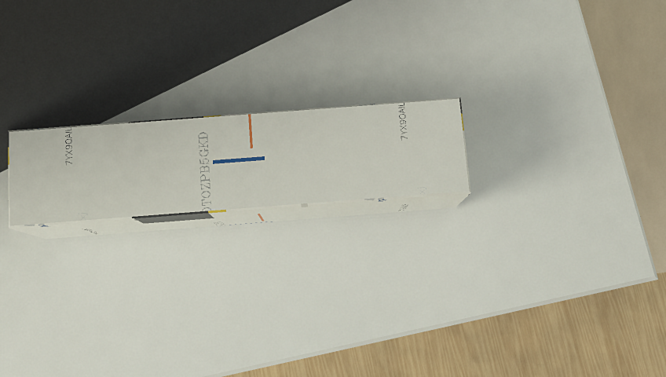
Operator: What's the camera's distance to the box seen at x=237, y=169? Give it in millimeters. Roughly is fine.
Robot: 332 mm.
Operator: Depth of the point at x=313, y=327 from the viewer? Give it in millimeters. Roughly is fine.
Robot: 365 mm.
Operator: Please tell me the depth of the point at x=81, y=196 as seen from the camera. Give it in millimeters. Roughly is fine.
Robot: 330 mm.
